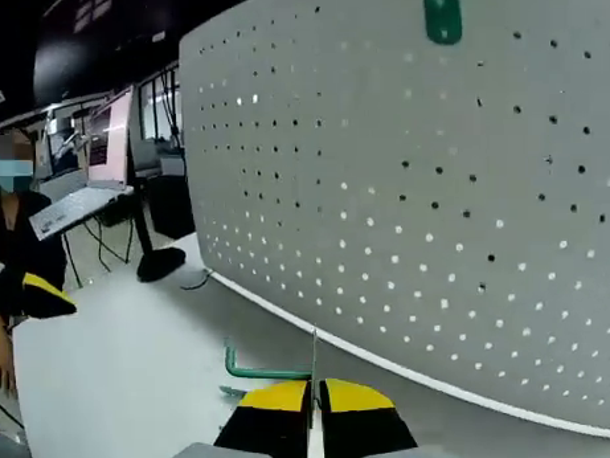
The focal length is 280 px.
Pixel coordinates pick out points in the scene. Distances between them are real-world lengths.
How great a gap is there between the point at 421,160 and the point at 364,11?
0.125 meters

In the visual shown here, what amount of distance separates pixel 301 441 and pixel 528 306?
0.638 ft

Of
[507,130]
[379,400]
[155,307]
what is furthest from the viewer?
[155,307]

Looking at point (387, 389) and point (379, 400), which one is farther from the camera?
point (387, 389)

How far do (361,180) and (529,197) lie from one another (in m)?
0.129

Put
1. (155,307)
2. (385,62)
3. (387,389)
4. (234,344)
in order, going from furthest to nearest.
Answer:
1. (155,307)
2. (234,344)
3. (387,389)
4. (385,62)

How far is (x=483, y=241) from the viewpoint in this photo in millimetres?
169

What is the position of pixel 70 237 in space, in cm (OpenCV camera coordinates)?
(-311.5, 4.6, 275.5)

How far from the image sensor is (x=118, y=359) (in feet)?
0.859

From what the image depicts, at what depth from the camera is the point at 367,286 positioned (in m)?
0.249

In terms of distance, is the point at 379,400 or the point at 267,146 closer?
the point at 379,400

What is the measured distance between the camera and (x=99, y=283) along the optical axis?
1.359 feet

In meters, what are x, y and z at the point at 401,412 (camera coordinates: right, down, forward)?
(0.090, 0.169, 0.208)

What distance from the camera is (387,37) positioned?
16.1 cm

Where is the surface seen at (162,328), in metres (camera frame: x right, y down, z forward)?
(-0.192, 0.130, 0.321)

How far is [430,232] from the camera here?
19.4cm

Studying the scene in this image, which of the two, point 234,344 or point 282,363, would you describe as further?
point 234,344

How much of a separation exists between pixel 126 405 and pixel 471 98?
0.402 metres

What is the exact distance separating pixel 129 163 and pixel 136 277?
0.301 meters

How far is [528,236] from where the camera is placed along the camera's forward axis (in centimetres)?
14.5

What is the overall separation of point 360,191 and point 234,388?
0.216 m

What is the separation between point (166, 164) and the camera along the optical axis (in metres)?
2.600

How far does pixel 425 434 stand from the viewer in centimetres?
18.1
